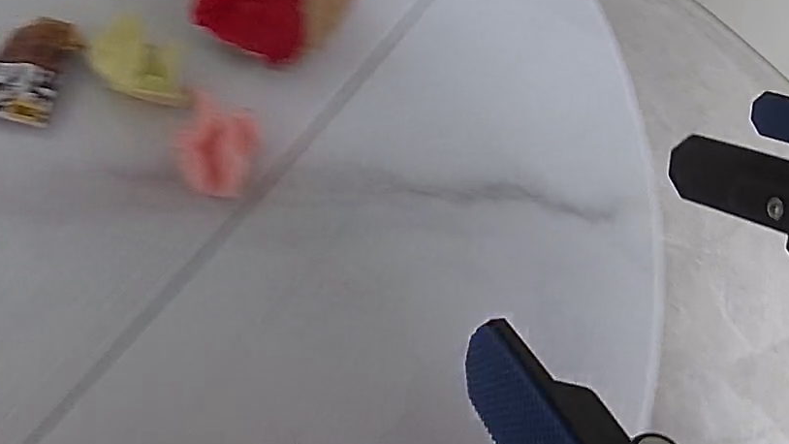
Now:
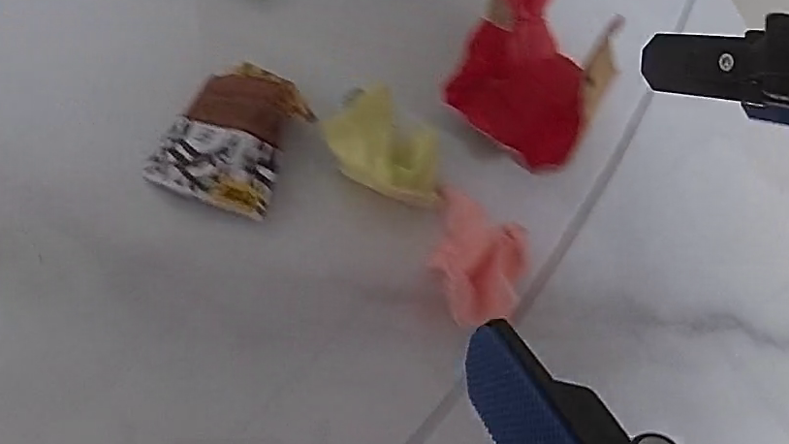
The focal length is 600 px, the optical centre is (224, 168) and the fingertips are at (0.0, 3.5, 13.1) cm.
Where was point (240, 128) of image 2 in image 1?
[29, 62]
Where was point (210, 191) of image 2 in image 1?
[7, 110]
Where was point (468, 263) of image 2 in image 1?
[196, 140]
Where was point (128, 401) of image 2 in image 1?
out of view
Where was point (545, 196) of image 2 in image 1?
[288, 88]
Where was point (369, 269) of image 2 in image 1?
[128, 157]
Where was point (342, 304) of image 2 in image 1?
[104, 184]
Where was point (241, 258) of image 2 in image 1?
[30, 157]
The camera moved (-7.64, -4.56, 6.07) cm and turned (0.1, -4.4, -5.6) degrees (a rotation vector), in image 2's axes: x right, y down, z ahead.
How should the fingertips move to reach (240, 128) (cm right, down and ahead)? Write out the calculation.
Same point in image 1: (29, 62)
Lens distortion: too large to triangulate
Depth ≈ 22.9 cm
Right of the camera = (x - centre x) · depth / focal length = (240 - 224) · 22.9 / 600 = 0.6 cm
Down from the camera = (y - centre y) · depth / focal length = (128 - 168) · 22.9 / 600 = -1.5 cm
From the fingertips = (right, down, depth) - fingertips = (0.6, -1.5, 22.9) - (0.0, 3.5, 13.1) = (0.6, -5.0, 9.8) cm
Between the fingers? no
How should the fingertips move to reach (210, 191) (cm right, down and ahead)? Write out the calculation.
Same point in image 1: (7, 110)
Lens distortion: too large to triangulate
Depth ≈ 22.3 cm
Right of the camera = (x - centre x) · depth / focal length = (210 - 224) · 22.3 / 600 = -0.5 cm
Down from the camera = (y - centre y) · depth / focal length = (191 - 168) · 22.3 / 600 = 0.9 cm
From the fingertips = (right, down, depth) - fingertips = (-0.5, 0.9, 22.3) - (0.0, 3.5, 13.1) = (-0.5, -2.6, 9.2) cm
Between the fingers? no
